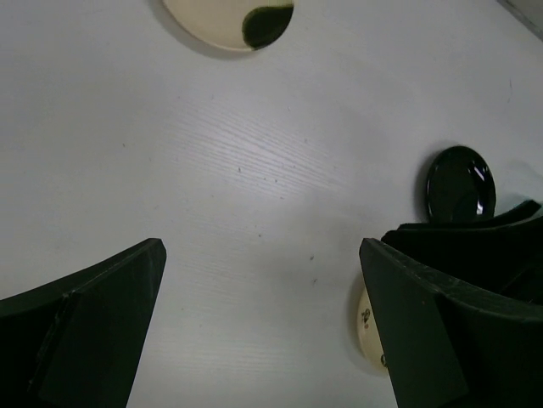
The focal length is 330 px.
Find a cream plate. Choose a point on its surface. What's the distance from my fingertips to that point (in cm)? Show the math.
Where the fingertips would meet: pixel (260, 245), depth ~ 14.9 cm
Cream plate: pixel (246, 25), depth ~ 34.9 cm
Forward = object depth - fingertip depth = 34.9 - 14.9 = 20.0 cm
Right of the fingertips ~ -2.3 cm
Down from the fingertips ~ -20.9 cm
Straight-line distance = sqrt(forward**2 + right**2 + down**2) = sqrt(20.0**2 + (-2.3)**2 + (-20.9)**2) = 29.0 cm
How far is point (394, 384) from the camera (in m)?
0.114
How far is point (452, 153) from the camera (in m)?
0.467
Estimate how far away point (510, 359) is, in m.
0.058
